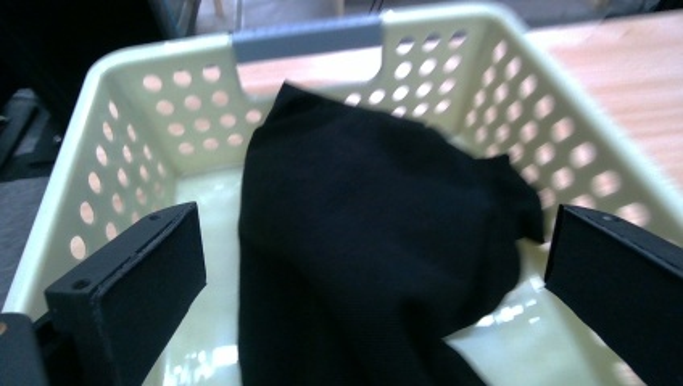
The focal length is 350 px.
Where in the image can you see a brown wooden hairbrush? not in the image
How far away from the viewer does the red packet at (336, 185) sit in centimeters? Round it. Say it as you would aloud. can't see any red packet
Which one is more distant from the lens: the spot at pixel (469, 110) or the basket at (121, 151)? the spot at pixel (469, 110)
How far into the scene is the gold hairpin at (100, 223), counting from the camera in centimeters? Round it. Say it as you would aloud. not in view
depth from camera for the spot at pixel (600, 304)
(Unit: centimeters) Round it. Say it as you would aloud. eight centimetres
